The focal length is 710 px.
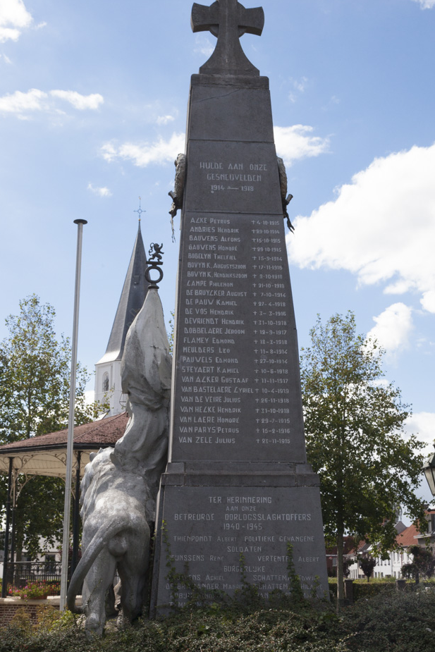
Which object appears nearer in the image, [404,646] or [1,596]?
[404,646]

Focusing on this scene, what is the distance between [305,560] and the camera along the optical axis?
7.42 meters

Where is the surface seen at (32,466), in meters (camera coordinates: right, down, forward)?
(-5.95, 4.52, 22.99)

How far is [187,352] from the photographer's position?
8170 mm

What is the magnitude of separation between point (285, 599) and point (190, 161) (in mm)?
5327

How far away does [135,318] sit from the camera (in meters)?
9.28

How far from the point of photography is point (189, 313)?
328 inches

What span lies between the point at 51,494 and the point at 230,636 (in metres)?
25.1

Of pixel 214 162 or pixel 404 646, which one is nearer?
pixel 404 646

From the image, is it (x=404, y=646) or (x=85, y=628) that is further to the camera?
(x=85, y=628)

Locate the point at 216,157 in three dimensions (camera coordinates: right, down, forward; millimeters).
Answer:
(-18, -2172, 9134)

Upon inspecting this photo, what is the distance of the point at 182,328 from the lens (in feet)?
27.1

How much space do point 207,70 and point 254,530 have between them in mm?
6003

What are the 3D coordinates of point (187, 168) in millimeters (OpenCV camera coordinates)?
(-380, -2027, 9098)

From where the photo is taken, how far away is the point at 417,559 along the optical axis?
4505cm

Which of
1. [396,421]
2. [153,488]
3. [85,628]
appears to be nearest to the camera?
[85,628]

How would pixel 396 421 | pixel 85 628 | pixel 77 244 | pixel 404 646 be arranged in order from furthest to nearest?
1. pixel 396 421
2. pixel 77 244
3. pixel 85 628
4. pixel 404 646

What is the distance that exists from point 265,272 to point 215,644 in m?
4.54

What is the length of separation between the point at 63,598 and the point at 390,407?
1581 cm

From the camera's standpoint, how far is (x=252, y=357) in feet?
26.9

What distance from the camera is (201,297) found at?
8434mm

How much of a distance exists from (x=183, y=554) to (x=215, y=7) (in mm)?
7248

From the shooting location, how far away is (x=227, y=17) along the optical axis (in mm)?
9791
